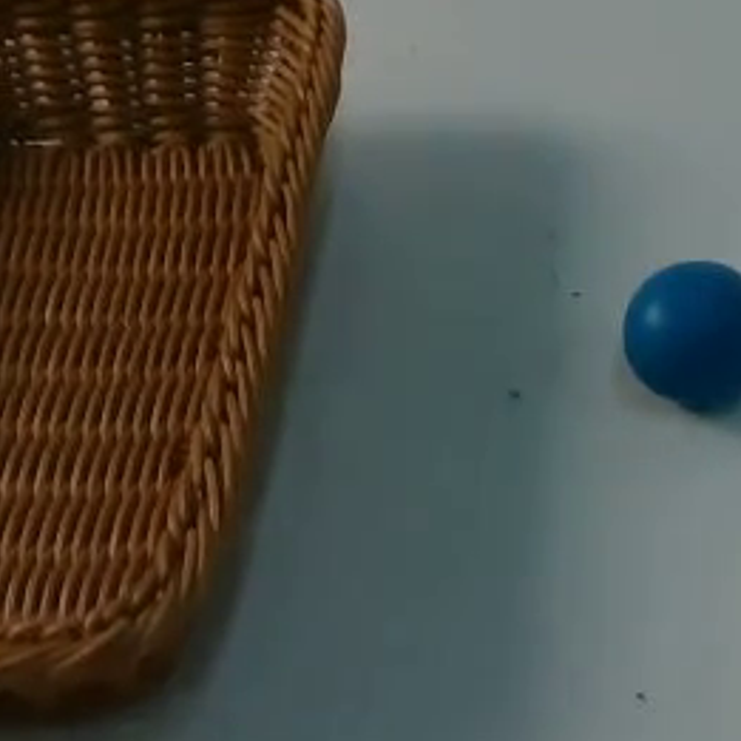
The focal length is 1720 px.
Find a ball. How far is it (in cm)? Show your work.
Position in the image: (696, 333)
Endpoints: (664, 399), (730, 267)
Size in pixels = sqrt((730 - 664)^2 + (399 - 267)^2) = 148 px
True size: about 4.3 cm
Depth = focal length * true size / size in pixels = 1720 * 4.3 / 148 = 50.0 cm
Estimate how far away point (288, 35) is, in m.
0.583
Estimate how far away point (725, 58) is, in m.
0.629
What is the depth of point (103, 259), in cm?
58.5
